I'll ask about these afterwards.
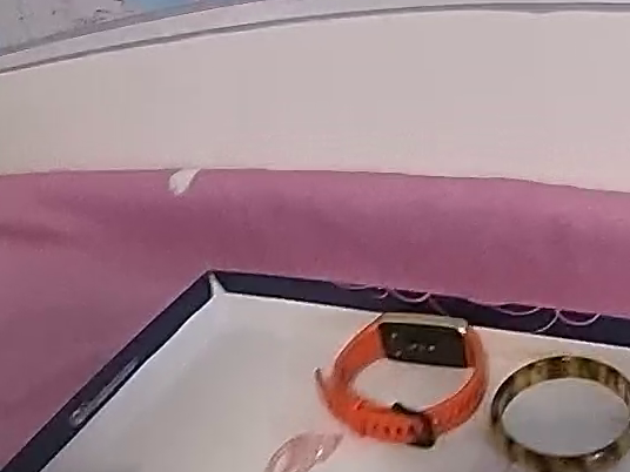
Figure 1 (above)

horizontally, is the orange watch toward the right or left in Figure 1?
right
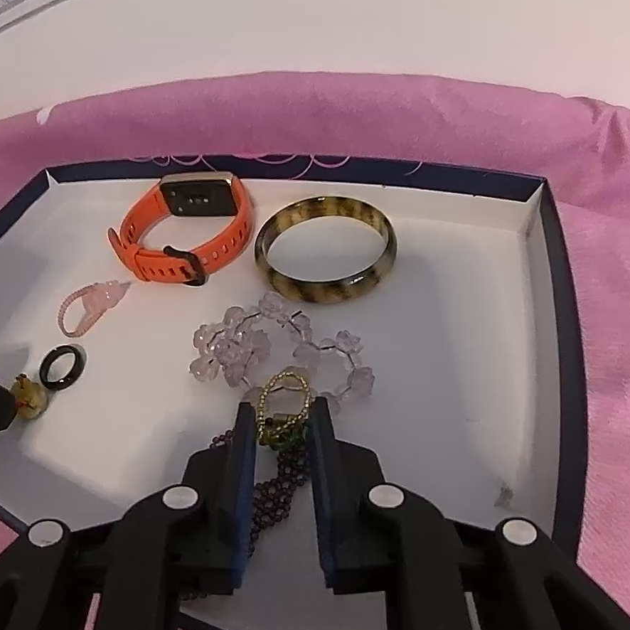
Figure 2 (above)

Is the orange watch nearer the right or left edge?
left
